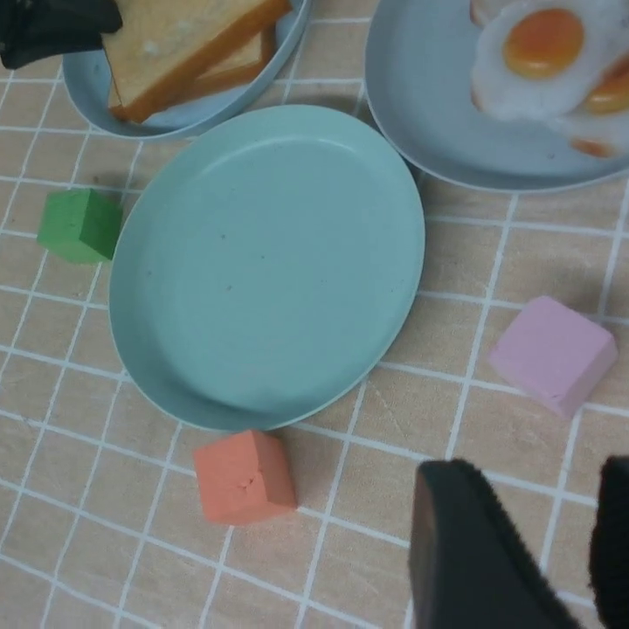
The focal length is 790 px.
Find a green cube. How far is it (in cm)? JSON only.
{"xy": [82, 217], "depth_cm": 47.5}
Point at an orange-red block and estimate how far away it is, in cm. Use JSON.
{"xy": [245, 486], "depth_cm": 36.9}
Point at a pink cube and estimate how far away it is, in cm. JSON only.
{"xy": [552, 356], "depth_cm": 32.1}
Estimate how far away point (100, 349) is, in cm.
48.0
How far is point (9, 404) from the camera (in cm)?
50.1
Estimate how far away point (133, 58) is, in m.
0.492
